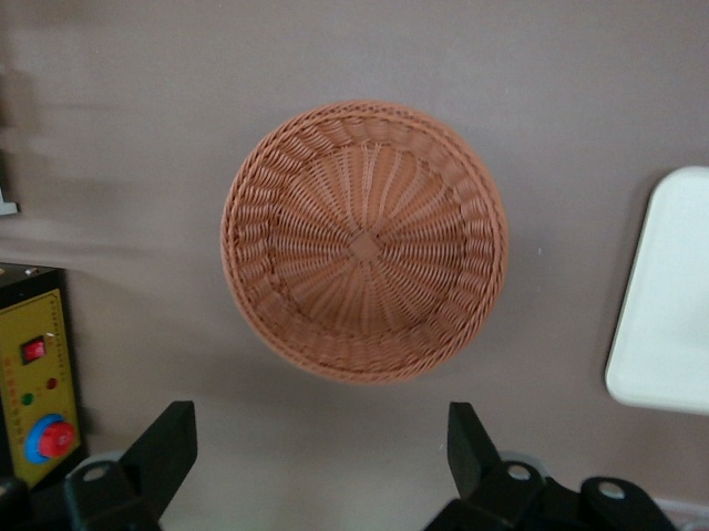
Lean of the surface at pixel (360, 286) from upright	88 deg
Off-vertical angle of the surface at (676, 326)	89 deg
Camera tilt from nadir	16 deg
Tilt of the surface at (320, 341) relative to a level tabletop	62 deg
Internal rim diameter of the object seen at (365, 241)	10.8 inches
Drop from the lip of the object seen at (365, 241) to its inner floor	1.7 inches
